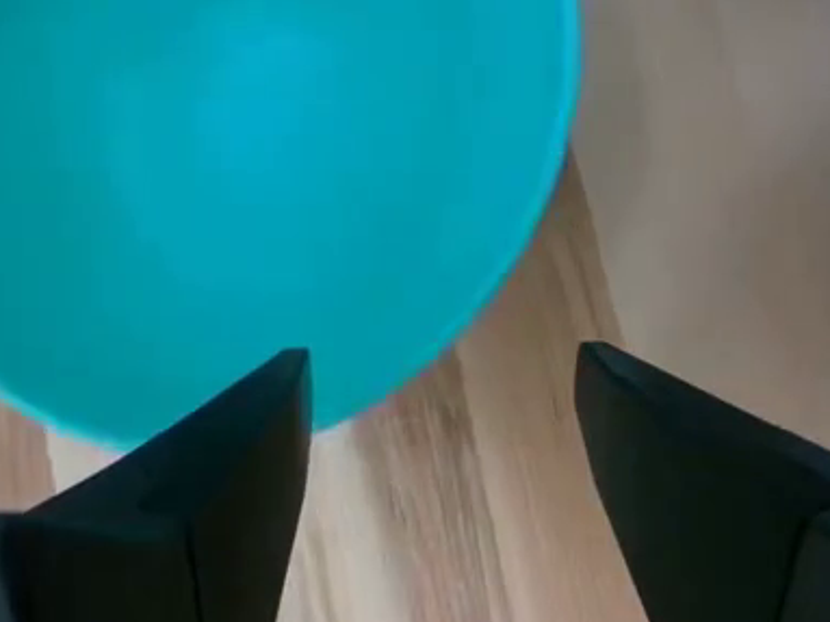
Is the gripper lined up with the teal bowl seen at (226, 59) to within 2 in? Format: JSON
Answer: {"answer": false}
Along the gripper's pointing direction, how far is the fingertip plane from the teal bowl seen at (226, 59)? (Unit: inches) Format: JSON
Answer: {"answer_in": 4.4}
